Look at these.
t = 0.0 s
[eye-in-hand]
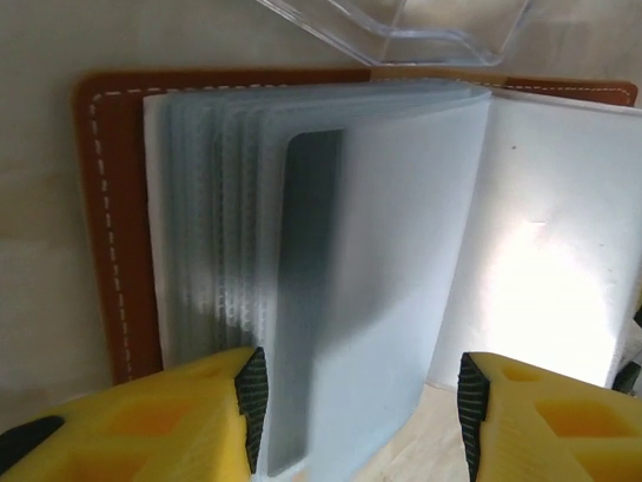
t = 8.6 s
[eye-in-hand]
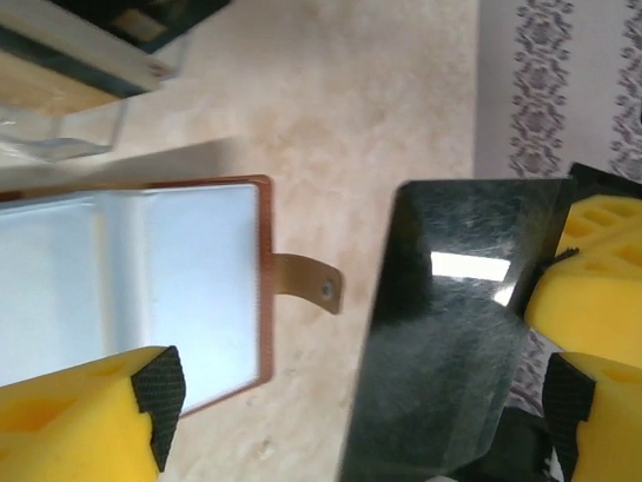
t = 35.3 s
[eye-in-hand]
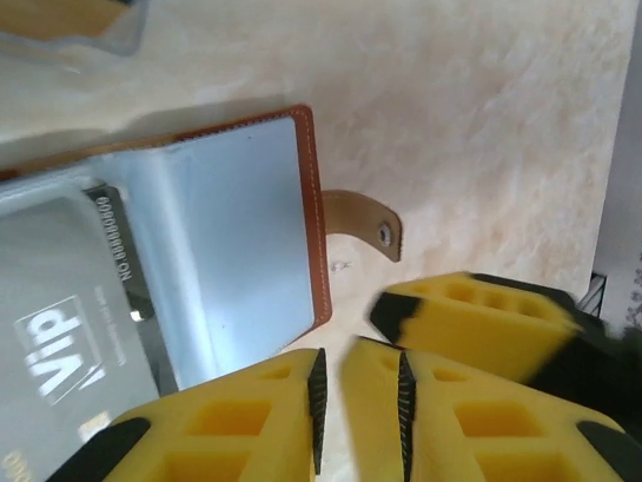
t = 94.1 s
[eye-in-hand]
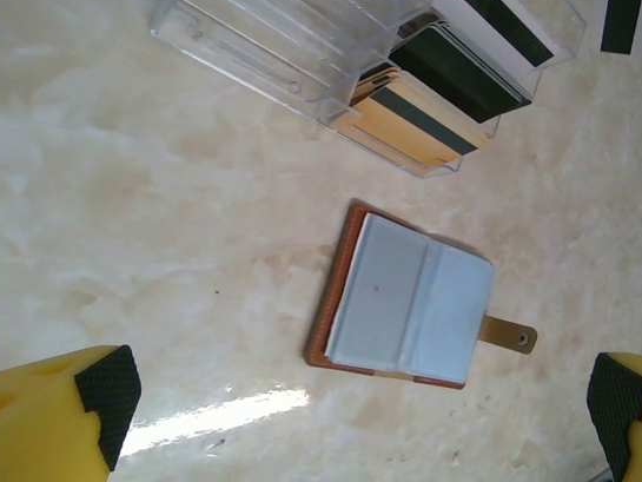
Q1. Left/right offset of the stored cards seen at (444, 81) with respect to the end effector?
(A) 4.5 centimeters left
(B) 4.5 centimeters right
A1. B

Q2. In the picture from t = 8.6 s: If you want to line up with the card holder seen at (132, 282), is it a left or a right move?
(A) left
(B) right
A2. A

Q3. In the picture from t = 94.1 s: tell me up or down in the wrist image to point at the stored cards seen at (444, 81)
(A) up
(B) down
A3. A

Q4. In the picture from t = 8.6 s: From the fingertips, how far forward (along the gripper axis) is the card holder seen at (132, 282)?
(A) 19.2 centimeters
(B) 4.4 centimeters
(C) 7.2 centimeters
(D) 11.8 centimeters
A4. C

